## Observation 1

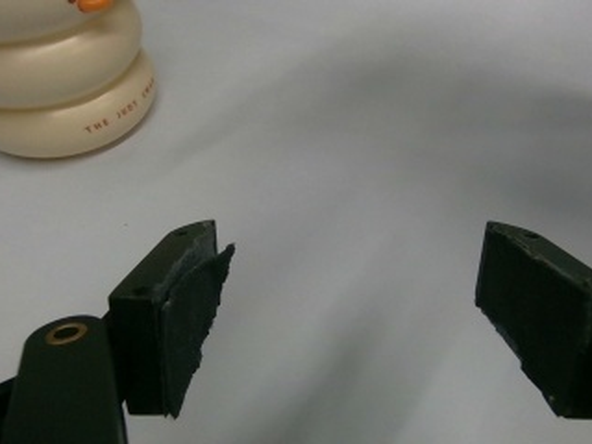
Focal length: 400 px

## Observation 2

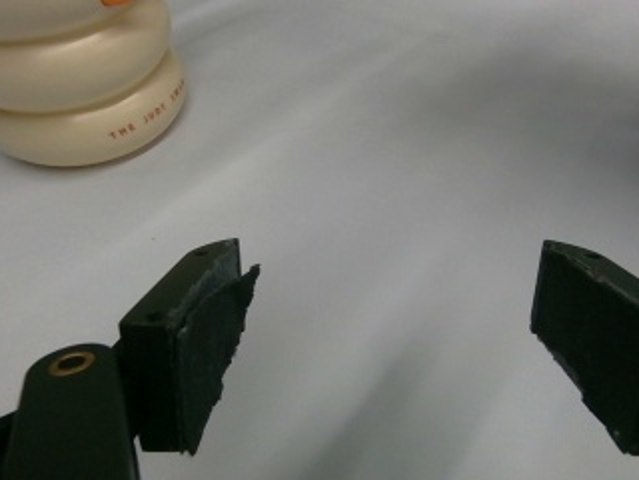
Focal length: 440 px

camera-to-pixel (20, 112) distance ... 201mm
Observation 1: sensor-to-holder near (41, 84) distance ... 186mm
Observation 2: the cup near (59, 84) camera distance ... 188mm
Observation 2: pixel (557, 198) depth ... 222mm
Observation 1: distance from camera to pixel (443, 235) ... 208mm
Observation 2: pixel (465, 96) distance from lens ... 271mm
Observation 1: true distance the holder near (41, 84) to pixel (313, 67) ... 172mm
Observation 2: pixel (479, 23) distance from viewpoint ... 326mm
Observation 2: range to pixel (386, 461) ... 150mm
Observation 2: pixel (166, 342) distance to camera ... 70mm
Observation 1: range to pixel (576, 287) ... 68mm
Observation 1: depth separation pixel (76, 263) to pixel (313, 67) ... 100mm
